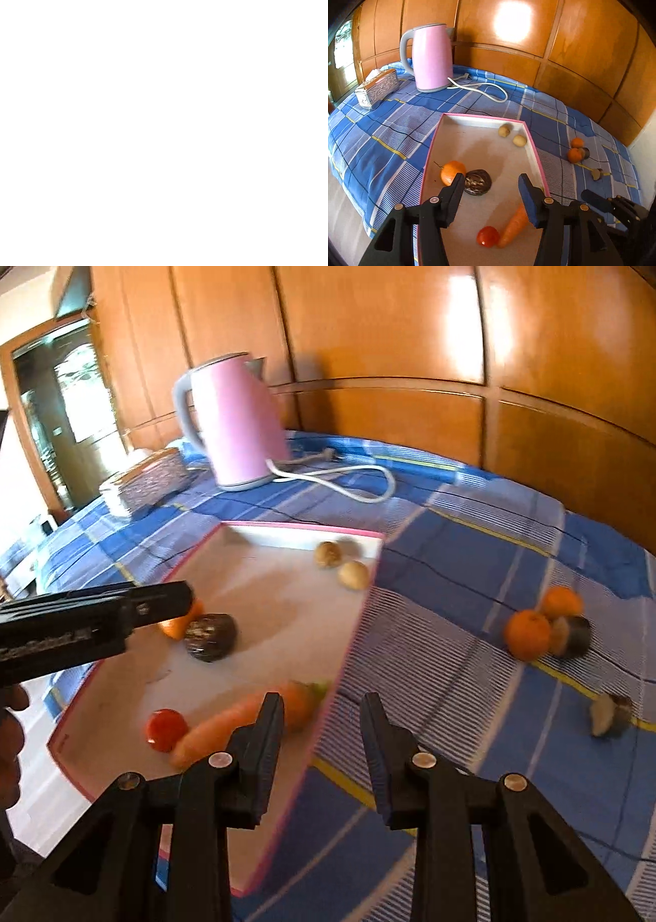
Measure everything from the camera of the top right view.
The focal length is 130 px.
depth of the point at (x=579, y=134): 35.5 centimeters
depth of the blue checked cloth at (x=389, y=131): 23.6 centimeters
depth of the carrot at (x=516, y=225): 13.7 centimeters
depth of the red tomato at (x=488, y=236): 12.3 centimeters
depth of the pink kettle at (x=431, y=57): 28.7 centimeters
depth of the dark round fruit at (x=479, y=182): 17.3 centimeters
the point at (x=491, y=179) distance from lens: 20.4 centimeters
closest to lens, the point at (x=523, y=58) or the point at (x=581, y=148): The point at (x=581, y=148)
